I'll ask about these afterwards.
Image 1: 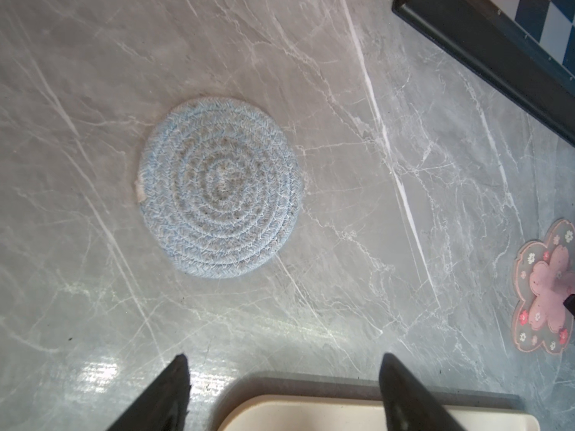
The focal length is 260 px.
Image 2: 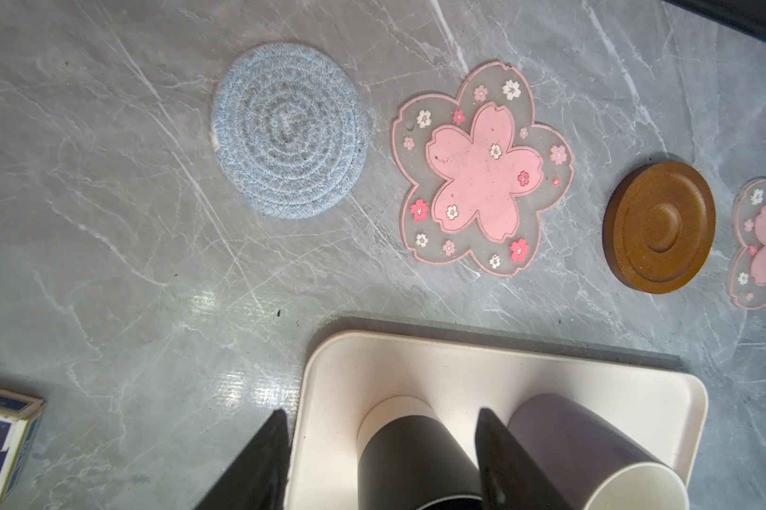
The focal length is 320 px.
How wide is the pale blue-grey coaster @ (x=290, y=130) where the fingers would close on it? 4.1 inches
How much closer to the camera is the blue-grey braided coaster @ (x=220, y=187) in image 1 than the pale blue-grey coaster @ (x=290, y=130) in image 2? 2.0 inches
